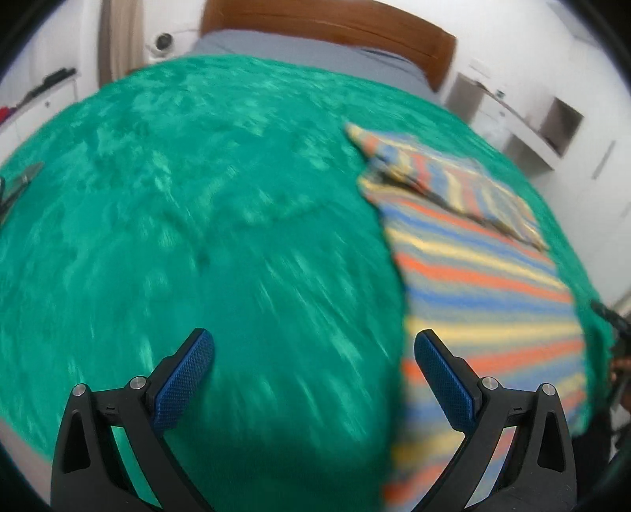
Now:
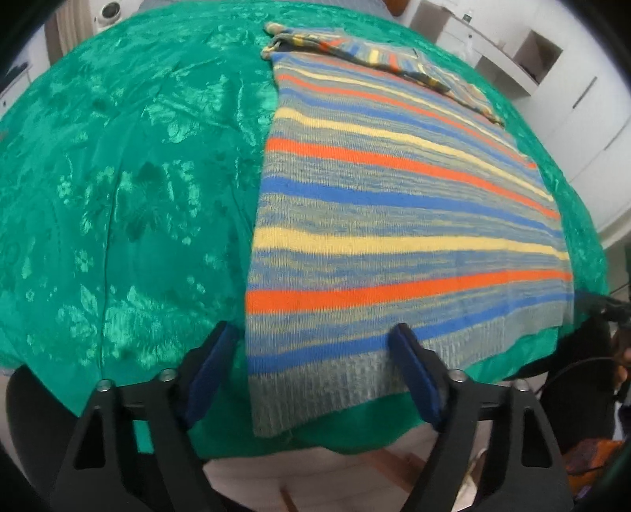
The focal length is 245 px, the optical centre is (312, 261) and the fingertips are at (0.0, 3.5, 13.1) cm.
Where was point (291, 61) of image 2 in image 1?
[400, 218]
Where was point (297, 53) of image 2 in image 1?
[396, 194]
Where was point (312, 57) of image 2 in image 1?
[410, 204]
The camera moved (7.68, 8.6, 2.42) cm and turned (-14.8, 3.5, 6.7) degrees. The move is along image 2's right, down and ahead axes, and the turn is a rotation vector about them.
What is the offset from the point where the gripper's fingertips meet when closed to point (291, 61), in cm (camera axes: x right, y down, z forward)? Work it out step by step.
In image 1: (400, 218)
Lens distortion: too large to triangulate
Depth by eye ≈ 17.0 cm
Right of the camera ≈ -1.9 cm
Down from the camera ≈ -18.6 cm
From the fingertips = (right, down, depth) - fingertips = (-1.9, -18.6, 17.0) - (0.0, 3.5, 13.1) = (-1.9, -22.1, 3.9) cm
If I closed now, would that point be between the fingertips? no
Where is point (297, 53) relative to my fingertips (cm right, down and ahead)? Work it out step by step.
In image 1: (396, 194)
Lens distortion: too large to triangulate
Depth by eye ≈ 18.5 cm
Right of the camera ≈ -1.5 cm
Down from the camera ≈ -21.7 cm
From the fingertips = (right, down, depth) - fingertips = (-1.5, -21.7, 18.5) - (0.0, 3.5, 13.1) = (-1.5, -25.2, 5.4) cm
If I closed now, would that point be between the fingertips? no
